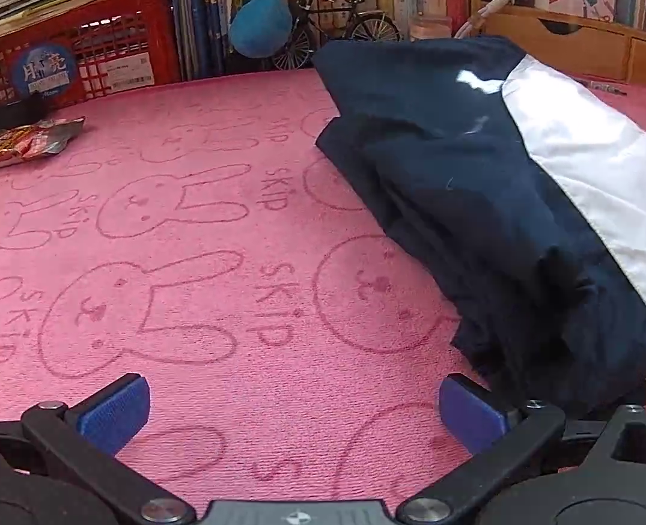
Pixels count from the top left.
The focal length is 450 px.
Using depth, how far is the snack pouch at column 20, row 143 from the pink rabbit-print cloth at column 191, row 266 in inches? Use a full sentence. Answer: From the snack pouch at column 20, row 143 to the pink rabbit-print cloth at column 191, row 266 it is 11.0 in.
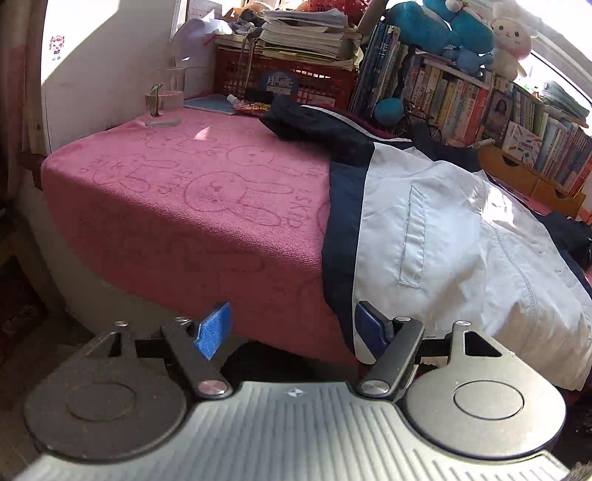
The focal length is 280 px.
Using depth, how far is the red crate at column 292, row 79 from point column 493, row 295 in inches? Use a full sentence. Answer: From the red crate at column 292, row 79 to point column 493, row 295 it is 25.8 in.
